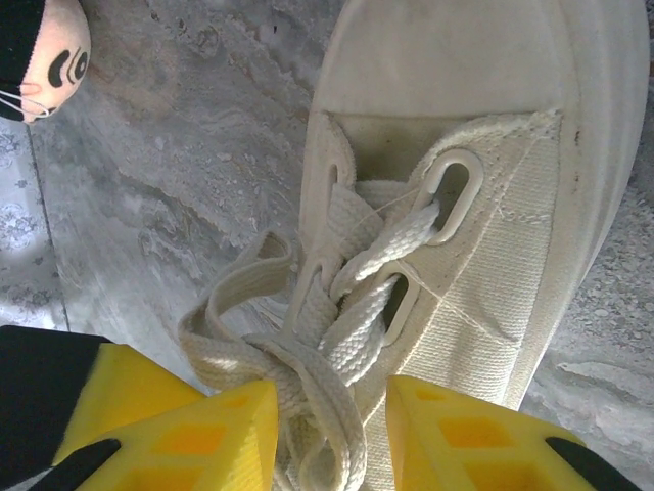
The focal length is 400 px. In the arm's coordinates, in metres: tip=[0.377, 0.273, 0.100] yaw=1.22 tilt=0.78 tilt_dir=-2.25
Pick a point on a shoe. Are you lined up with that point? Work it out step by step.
Shoe: at (491, 205)
Spot straight below the gripper: (332, 397)
Gap right in the image ~ 0.022 m
Gap up in the image ~ 0.043 m
Image right, in the arm's axes = (cos(yaw), sin(yaw)) = (cos(1.22), sin(1.22)) = (0.344, 0.939)
Image up, in the arm's axes = (-sin(yaw), cos(yaw)) = (-0.939, 0.344)
Move = gap right * image right + gap up * image up = 0.022 * (0.344, 0.939) + 0.043 * (-0.939, 0.344) = (-0.033, 0.035) m
New position = tip + move = (0.377, 0.273) + (-0.033, 0.035) = (0.344, 0.308) m
Length of the move = sqrt((-0.033)**2 + 0.035**2) = 0.048 m
Lined up (within 0.02 m)? 0.048 >= 0.02, so no
